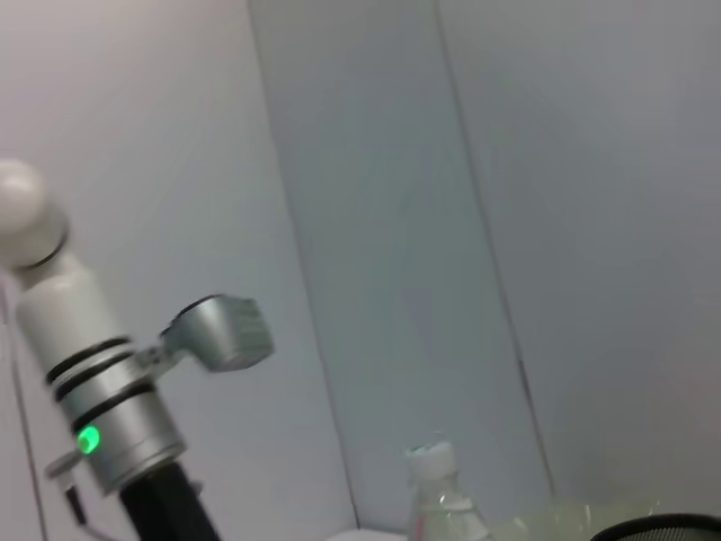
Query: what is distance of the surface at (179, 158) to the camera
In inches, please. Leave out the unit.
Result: 37
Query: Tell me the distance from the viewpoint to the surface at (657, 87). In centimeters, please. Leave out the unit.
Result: 55
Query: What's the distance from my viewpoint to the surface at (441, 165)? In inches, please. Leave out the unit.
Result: 30
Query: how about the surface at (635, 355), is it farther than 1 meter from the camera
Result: no
